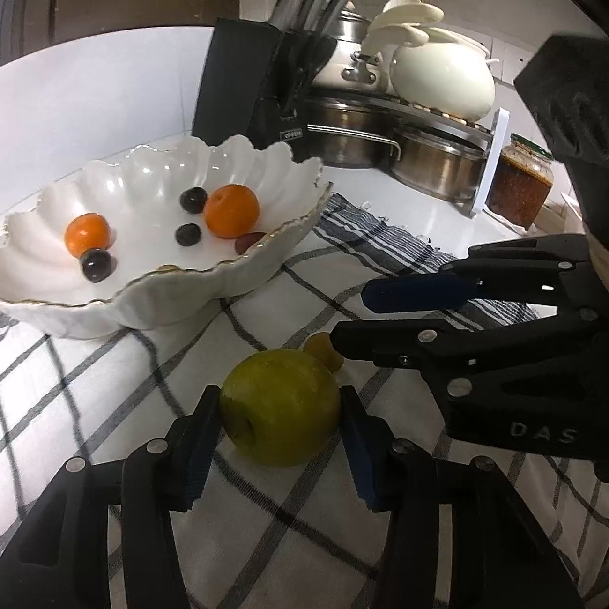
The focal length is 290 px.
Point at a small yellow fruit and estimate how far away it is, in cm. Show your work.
Pixel: (317, 345)
Edges: (309, 337), (343, 363)
Span in pixels = √((343 − 309)² + (363 − 337)²) = 43 px
Physical span ≈ 2.3 cm
Distance from the camera = focal length × physical span / span in pixels = 290 × 2.3 / 43 = 15.5 cm
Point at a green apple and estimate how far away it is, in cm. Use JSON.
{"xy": [281, 398], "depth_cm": 9.4}
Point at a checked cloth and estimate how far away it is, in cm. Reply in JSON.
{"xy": [124, 400], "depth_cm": 13.8}
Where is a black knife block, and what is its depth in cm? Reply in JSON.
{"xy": [255, 102], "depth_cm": 24.2}
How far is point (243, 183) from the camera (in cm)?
26.8
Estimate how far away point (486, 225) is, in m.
0.32
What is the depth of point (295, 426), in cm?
9.2
